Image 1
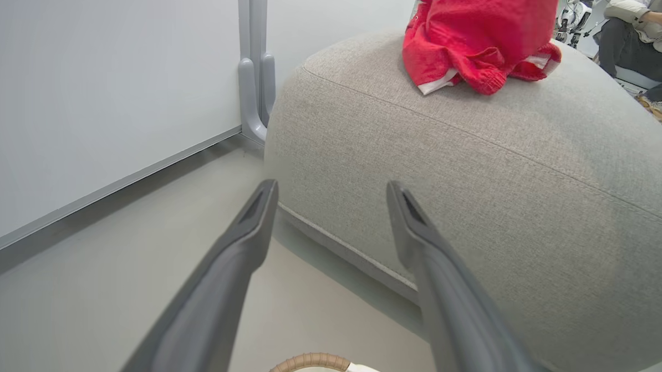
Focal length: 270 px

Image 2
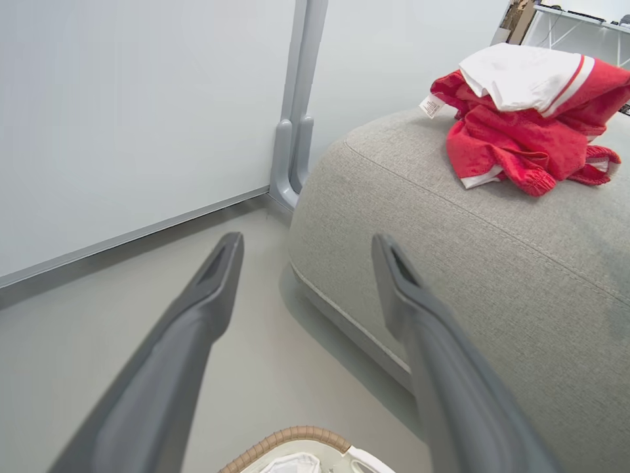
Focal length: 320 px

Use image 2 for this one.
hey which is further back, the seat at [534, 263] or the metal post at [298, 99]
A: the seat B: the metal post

B

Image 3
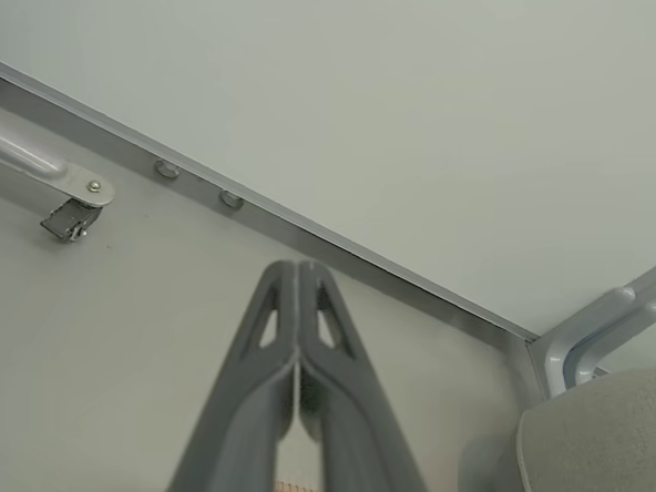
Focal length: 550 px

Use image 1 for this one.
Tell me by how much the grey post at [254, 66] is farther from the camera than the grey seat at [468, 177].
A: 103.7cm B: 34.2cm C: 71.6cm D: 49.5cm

B

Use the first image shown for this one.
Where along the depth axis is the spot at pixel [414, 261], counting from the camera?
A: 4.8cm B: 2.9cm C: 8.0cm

C

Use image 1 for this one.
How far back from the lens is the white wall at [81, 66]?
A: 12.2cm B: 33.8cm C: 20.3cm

B

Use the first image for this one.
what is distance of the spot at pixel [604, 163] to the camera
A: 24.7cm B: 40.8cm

A

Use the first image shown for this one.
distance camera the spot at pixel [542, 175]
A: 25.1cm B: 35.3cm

A

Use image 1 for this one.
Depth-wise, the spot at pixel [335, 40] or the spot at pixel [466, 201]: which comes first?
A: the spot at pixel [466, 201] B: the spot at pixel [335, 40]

A

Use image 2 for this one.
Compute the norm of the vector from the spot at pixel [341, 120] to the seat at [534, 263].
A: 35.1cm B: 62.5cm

B

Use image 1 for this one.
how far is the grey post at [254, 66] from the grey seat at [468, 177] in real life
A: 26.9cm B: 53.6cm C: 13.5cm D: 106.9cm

B

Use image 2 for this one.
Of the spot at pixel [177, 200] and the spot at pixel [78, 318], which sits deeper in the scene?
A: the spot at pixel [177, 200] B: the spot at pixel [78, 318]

A

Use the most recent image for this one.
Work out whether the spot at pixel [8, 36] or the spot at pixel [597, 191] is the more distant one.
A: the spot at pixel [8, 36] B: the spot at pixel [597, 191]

B

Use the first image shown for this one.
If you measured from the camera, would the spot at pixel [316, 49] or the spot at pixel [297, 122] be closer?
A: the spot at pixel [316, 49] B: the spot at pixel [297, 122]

B

